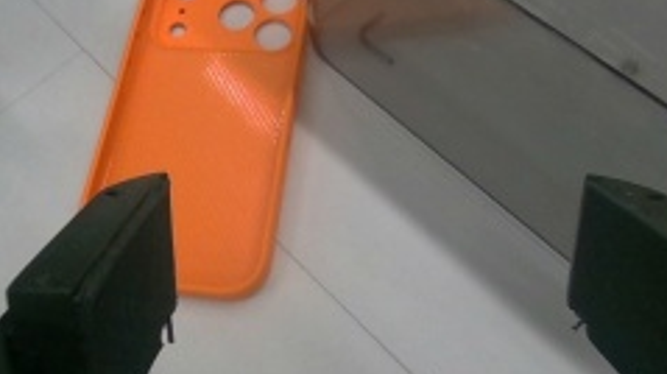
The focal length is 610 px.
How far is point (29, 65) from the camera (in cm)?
27.3
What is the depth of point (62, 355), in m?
0.067
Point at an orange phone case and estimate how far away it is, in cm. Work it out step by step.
Location: (205, 93)
Edges: (113, 105), (289, 133)
Span in pixels = √((289 - 113)² + (133 - 105)²) = 178 px
True span ≈ 7.6 cm
Depth = focal length × true span / span in pixels = 610 × 7.6 / 178 = 26.0 cm
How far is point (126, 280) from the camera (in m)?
0.078
